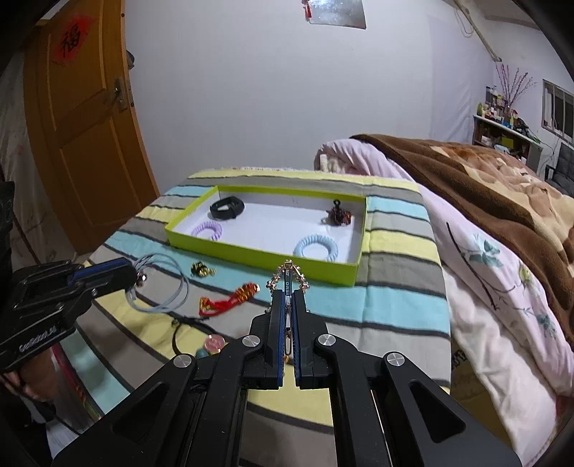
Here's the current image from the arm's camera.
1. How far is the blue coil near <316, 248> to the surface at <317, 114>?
About 1250 mm
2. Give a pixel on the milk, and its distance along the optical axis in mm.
No milk in view, so I can't say.
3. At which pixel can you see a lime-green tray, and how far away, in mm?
<323, 269>, 228 mm
